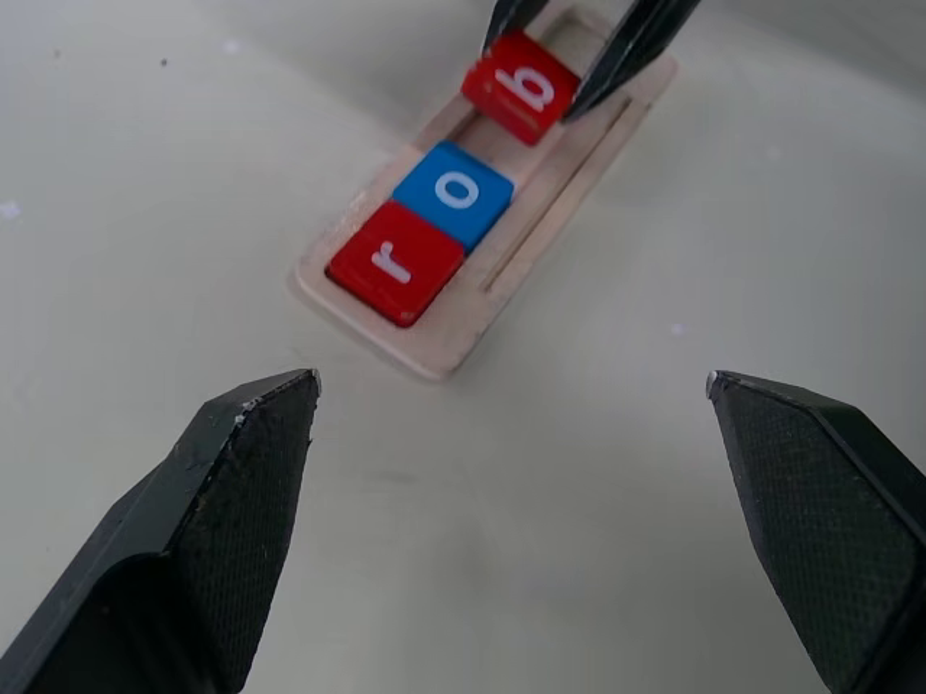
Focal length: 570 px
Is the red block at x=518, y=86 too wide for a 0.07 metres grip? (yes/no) No
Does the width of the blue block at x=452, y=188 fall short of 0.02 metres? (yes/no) No
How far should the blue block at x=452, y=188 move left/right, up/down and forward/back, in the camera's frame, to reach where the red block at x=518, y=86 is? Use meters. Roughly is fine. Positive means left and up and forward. (-0.02, 0.03, -0.01)
